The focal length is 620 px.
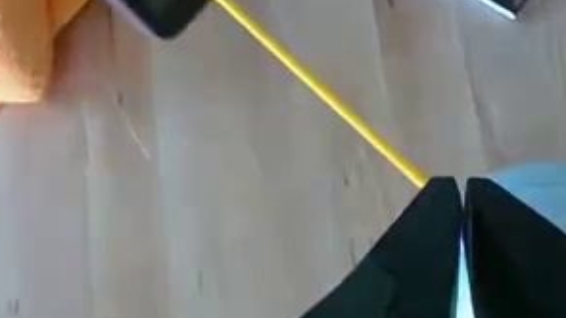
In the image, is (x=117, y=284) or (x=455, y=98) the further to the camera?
(x=117, y=284)

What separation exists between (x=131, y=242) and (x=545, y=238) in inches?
12.20

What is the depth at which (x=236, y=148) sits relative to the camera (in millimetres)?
349

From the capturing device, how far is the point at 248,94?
35.1cm

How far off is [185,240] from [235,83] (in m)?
0.088

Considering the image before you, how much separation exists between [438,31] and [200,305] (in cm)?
19.0

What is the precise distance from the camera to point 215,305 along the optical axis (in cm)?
34.3

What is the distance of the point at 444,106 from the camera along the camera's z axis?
0.315m

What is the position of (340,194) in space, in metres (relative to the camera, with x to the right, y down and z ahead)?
(0.031, 0.018, 0.328)

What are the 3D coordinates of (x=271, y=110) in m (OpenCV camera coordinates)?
(-0.005, -0.027, 0.346)

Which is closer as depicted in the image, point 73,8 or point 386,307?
point 386,307

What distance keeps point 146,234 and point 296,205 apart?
84 millimetres

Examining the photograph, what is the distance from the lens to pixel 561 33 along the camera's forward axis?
29.9 cm

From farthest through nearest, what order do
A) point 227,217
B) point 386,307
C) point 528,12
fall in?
point 227,217
point 528,12
point 386,307

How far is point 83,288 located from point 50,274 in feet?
0.070

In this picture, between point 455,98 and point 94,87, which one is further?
point 94,87

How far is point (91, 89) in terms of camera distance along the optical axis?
38.3 cm

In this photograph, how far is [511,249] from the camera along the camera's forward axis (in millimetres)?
75

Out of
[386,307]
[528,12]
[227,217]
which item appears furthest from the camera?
[227,217]

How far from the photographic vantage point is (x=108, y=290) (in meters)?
0.363

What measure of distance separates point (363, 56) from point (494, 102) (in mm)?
75

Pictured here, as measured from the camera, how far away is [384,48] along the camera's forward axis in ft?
1.079

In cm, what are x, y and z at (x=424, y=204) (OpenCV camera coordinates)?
(2.1, 0.7, 9.0)
